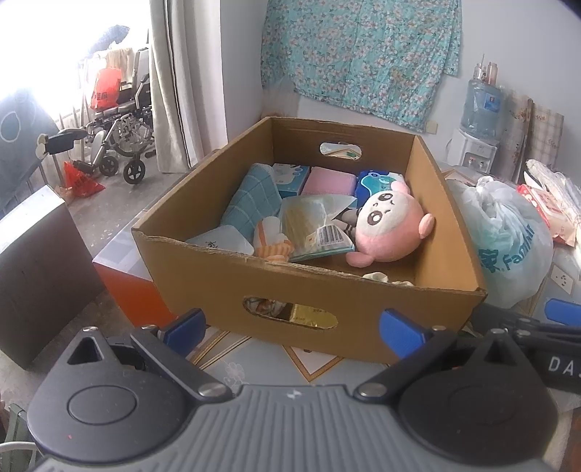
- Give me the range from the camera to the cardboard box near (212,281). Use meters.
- Around 0.209 m.
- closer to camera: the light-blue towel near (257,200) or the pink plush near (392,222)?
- That's the pink plush.
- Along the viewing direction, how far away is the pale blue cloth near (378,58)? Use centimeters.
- It's about 146.5 cm away.
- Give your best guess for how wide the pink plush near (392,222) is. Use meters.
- It measures about 0.077 m.
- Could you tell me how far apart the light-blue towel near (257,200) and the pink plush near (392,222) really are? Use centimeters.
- Straight line: 17.7 cm.
